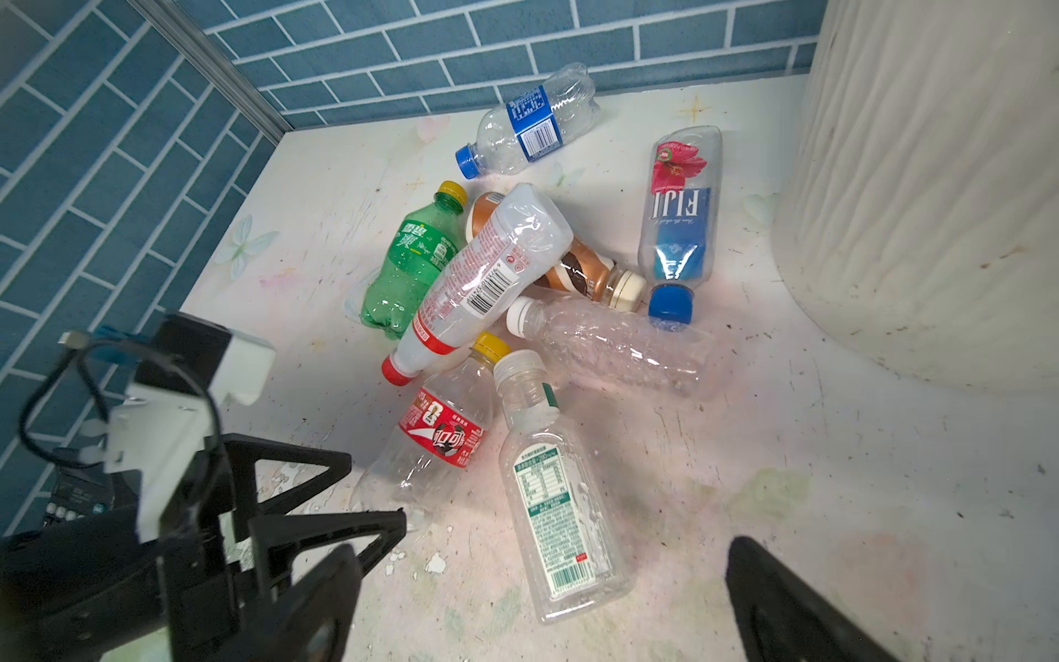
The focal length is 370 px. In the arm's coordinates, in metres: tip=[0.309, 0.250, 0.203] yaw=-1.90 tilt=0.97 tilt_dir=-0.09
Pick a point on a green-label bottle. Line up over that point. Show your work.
Green-label bottle: at (559, 498)
Where the gripper would land: (611, 553)
Error right in the image ~ -0.029 m
Error up in the image ~ 0.027 m
Image right, in the arm's axes = (cos(yaw), sin(yaw)) = (cos(-1.90), sin(-1.90)) = (-0.323, -0.946)
Image up, in the arm's axes = (-sin(yaw), cos(yaw)) = (0.946, -0.323)
Move = error right * image right + error up * image up = -0.029 * (-0.323, -0.946) + 0.027 * (0.946, -0.323) = (0.035, 0.019) m
Goal = tip + move = (0.309, 0.250) + (0.035, 0.019) = (0.344, 0.269) m
Distance to move = sqrt(0.035**2 + 0.019**2) = 0.040 m
Lined up already (within 0.02 m)? 0.040 >= 0.02, so no
